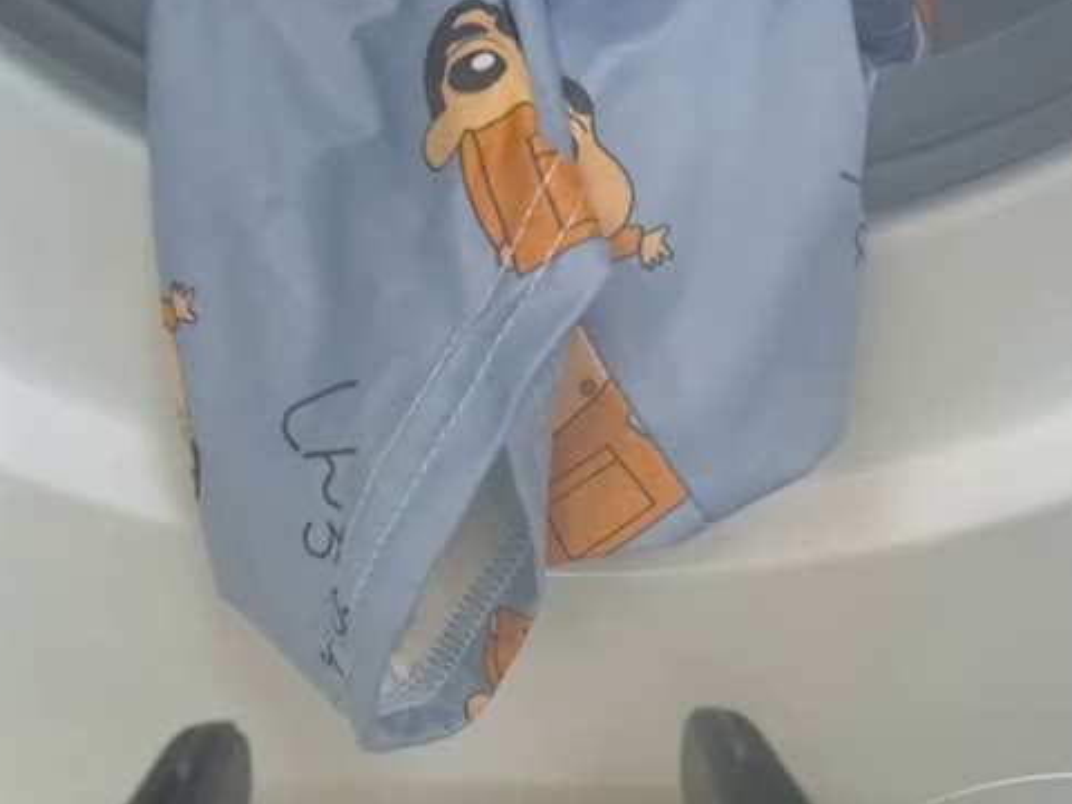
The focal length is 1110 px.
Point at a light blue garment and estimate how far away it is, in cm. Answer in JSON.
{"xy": [512, 92], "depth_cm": 16.7}
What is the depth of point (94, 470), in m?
0.242
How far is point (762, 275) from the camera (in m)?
0.186
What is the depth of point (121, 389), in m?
0.235
